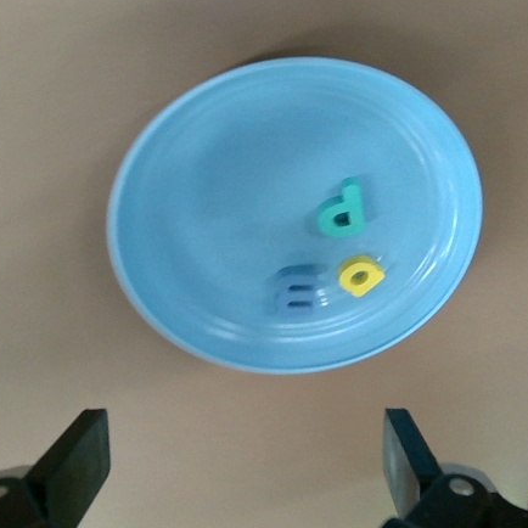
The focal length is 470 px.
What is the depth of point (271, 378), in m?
0.348
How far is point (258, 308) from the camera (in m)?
0.300
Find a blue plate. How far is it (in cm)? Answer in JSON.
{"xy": [293, 224], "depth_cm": 27.2}
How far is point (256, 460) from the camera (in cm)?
40.3
